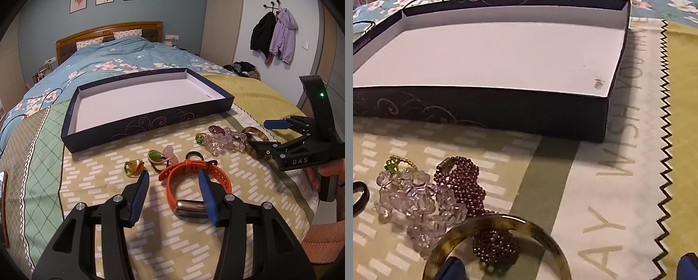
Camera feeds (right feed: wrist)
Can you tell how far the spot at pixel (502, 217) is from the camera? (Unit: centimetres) 12.1 centimetres
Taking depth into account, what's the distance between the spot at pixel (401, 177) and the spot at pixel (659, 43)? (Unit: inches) 9.5 inches
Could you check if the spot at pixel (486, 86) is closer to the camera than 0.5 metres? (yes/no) Yes
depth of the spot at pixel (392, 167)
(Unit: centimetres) 15.7 centimetres
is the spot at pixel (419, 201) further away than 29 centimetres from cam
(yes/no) No
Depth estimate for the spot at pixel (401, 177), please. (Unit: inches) 6.0 inches
